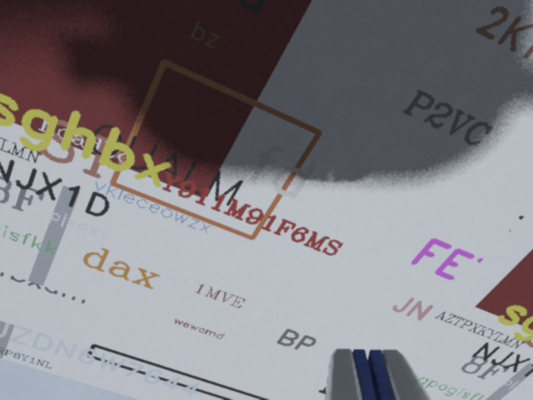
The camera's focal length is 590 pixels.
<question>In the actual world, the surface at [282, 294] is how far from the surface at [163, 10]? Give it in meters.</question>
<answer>Around 0.088 meters.</answer>
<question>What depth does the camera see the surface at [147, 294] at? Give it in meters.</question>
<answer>Around 0.174 meters.</answer>
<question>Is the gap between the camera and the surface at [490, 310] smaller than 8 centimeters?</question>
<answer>No.</answer>
